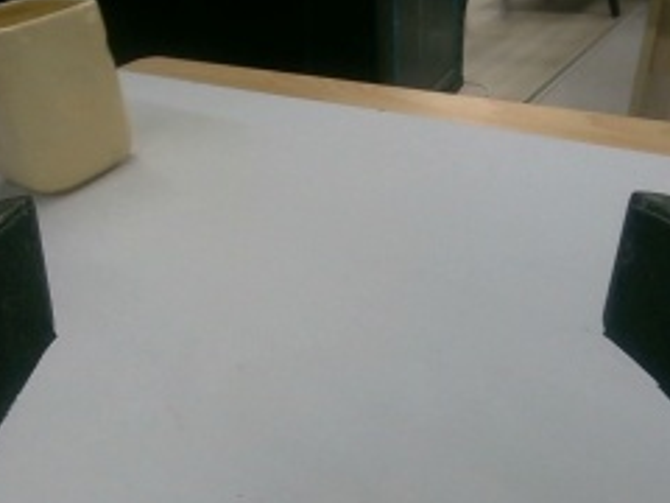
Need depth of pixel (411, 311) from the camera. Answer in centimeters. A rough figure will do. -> 27 cm
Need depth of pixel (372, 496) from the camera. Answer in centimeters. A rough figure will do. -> 20 cm
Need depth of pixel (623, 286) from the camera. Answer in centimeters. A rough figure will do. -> 10 cm
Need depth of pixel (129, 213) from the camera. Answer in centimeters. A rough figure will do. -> 36 cm
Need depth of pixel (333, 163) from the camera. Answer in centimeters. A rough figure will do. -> 40 cm
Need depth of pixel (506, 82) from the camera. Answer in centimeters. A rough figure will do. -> 244 cm
